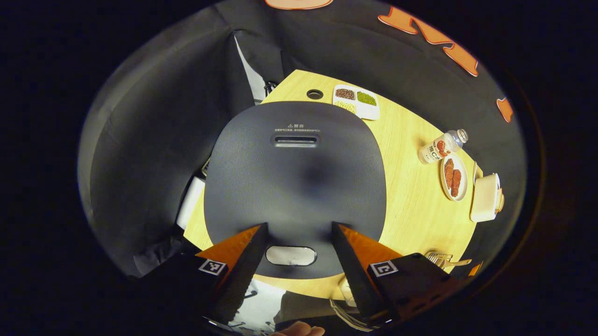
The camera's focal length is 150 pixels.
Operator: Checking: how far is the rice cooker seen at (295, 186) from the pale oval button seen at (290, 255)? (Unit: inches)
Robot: 3.5 inches
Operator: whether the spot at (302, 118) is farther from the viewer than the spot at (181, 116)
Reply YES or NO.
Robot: NO
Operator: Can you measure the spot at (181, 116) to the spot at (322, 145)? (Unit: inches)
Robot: 27.5 inches
